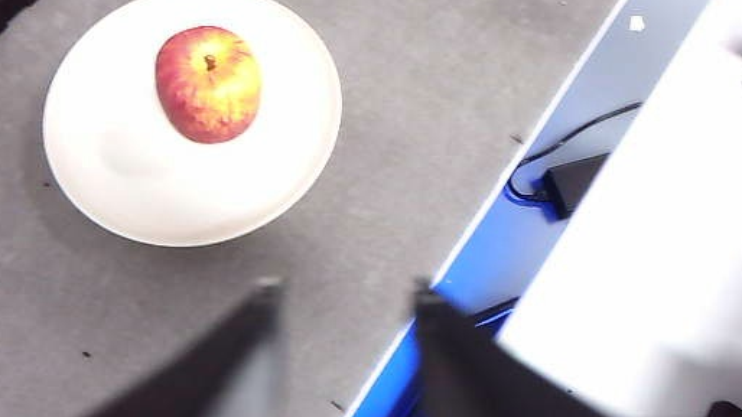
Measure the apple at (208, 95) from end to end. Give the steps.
True size ~ 8.0 cm
Edge pixels: (208, 26), (208, 143)
Size in the image = 143 - 26 = 117 px
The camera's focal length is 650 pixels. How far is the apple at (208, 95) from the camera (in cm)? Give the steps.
Depth = focal length * true size / size in the image = 650 * 8.0 / 117 = 44.4 cm
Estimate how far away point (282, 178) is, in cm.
45.9
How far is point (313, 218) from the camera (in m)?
0.450
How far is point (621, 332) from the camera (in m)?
0.417
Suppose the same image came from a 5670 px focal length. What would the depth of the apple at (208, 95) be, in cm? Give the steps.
Depth = focal length * true size / size in the image = 5670 * 8.0 / 117 = 387.7 cm
